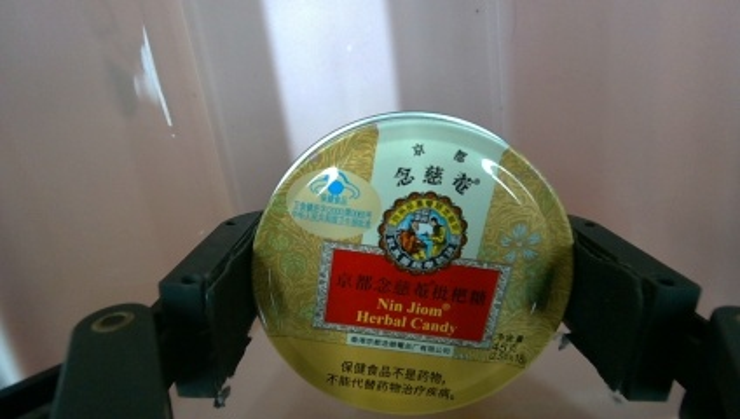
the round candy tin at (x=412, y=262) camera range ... 0.069 m
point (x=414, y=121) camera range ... 0.066 m
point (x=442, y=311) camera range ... 0.072 m
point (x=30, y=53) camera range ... 0.168 m
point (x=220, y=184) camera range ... 0.188 m
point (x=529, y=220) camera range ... 0.068 m
